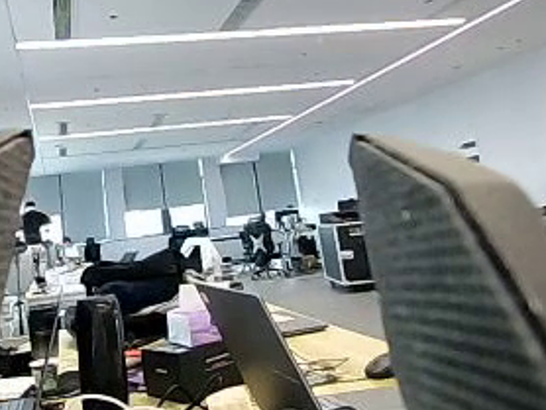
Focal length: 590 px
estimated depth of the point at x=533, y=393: 60 mm
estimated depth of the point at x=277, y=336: 751 mm
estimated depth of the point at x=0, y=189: 82 mm
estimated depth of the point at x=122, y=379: 1144 mm
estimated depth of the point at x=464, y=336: 71 mm
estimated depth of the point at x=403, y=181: 80 mm
